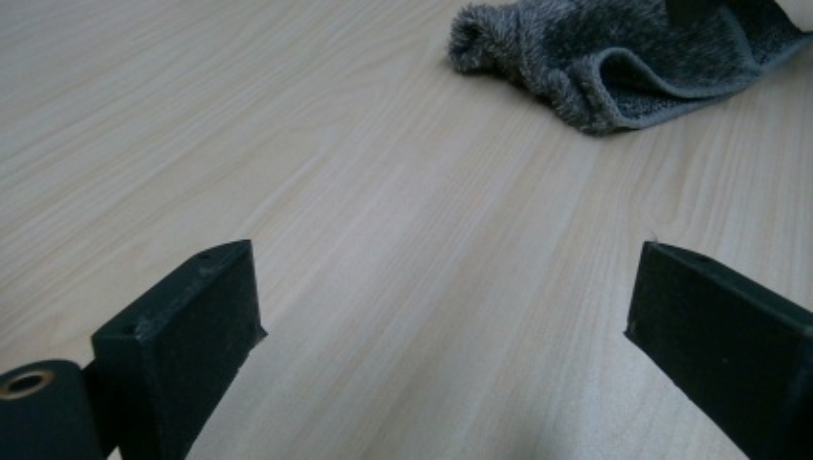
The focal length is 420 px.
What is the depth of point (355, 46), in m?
0.277
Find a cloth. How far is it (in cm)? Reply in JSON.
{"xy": [616, 58], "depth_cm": 20.4}
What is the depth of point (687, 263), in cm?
8.0
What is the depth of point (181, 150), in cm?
21.7
